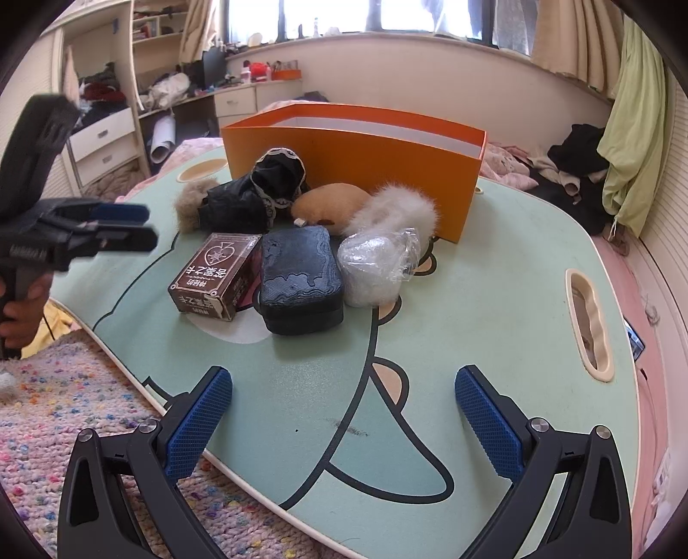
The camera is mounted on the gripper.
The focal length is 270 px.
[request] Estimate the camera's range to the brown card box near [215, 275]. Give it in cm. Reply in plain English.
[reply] The camera sees the brown card box near [215, 275] at a depth of 13.3 centimetres.
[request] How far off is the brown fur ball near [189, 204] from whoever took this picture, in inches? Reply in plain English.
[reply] Along the camera's viewing axis, the brown fur ball near [189, 204] is 7.1 inches out.
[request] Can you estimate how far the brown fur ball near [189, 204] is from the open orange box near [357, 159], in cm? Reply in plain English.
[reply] The Euclidean distance from the open orange box near [357, 159] to the brown fur ball near [189, 204] measures 13.7 centimetres.
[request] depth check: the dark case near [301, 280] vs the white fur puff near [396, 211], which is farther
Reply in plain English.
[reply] When the dark case near [301, 280] and the white fur puff near [396, 211] are compared by camera distance, the farther is the white fur puff.
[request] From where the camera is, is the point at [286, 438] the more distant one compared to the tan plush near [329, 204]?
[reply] No
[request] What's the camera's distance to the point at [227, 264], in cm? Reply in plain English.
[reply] The distance from the camera to the point at [227, 264] is 13.9 centimetres.
